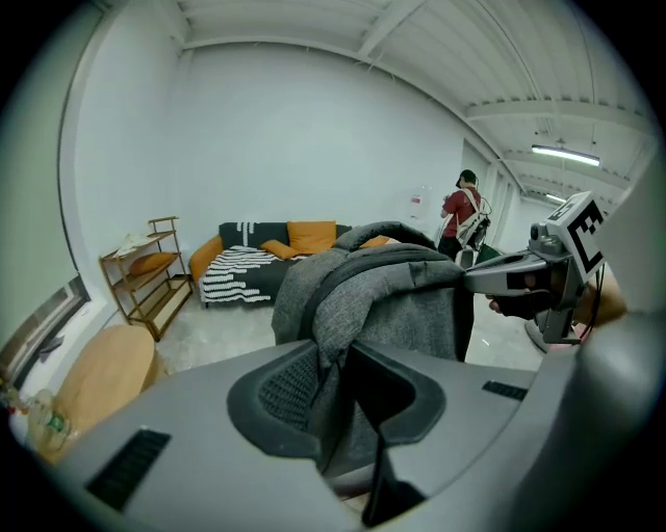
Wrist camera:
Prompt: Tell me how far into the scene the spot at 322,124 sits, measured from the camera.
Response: 171 centimeters

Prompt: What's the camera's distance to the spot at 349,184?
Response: 216 centimeters

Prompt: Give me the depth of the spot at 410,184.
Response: 246 centimeters

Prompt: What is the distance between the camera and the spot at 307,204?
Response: 209 centimeters

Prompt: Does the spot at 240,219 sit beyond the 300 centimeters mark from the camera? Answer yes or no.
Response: No

